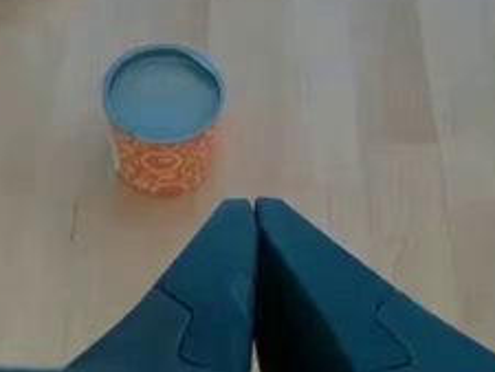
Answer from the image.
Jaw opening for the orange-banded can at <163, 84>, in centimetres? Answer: 5.6 cm
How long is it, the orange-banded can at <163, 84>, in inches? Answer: 3.3 in
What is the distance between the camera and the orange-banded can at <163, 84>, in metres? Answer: 0.388 m
